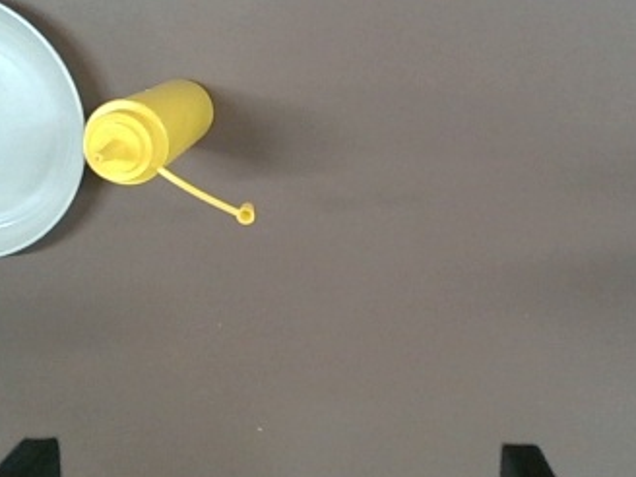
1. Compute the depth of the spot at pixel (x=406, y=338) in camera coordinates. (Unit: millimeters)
About 587mm.
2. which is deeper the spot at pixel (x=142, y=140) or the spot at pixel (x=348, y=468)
The spot at pixel (x=348, y=468).
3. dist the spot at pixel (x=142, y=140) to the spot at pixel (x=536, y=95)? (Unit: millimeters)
About 281mm.
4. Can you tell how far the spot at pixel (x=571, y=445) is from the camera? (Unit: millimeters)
About 608mm.
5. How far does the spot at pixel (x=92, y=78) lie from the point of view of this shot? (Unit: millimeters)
About 539mm.
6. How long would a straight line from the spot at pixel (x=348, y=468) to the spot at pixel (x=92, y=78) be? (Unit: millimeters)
About 368mm.
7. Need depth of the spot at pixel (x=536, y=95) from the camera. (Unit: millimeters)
About 522mm.
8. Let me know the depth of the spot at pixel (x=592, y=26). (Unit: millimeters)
About 505mm.
